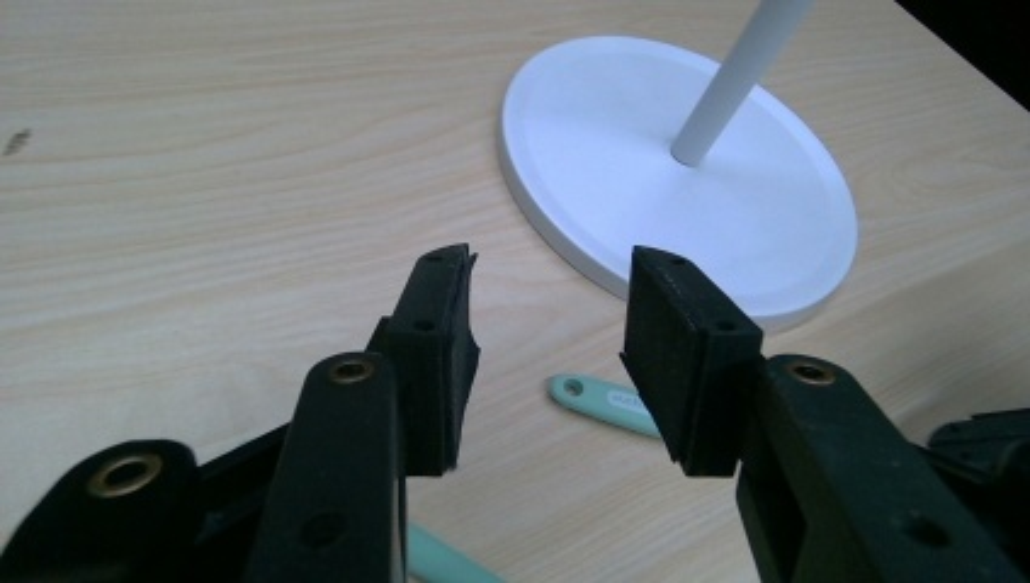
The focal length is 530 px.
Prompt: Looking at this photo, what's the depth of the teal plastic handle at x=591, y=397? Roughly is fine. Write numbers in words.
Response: Two hundred six millimetres.

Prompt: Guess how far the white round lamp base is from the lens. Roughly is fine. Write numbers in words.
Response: Two hundred eighty-seven millimetres.

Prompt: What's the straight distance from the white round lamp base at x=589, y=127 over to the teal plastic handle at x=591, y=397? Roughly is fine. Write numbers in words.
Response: One hundred fifty-four millimetres.

